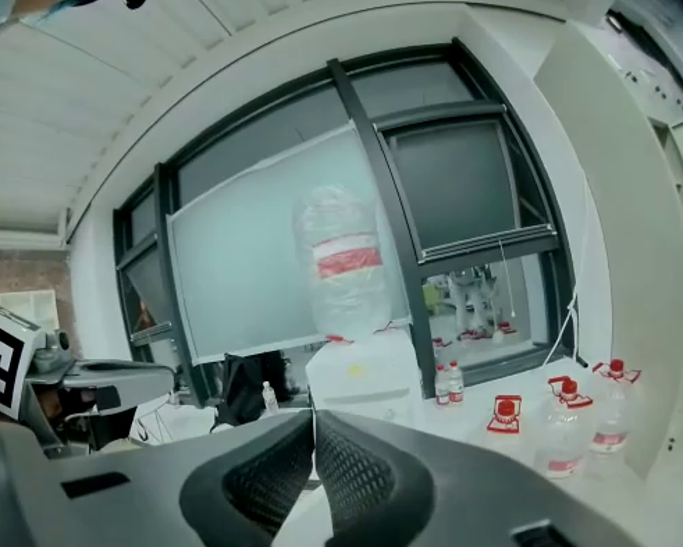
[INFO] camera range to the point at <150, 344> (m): 1.6
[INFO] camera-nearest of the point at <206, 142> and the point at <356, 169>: point at <356, 169>
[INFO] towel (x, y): Not in frame
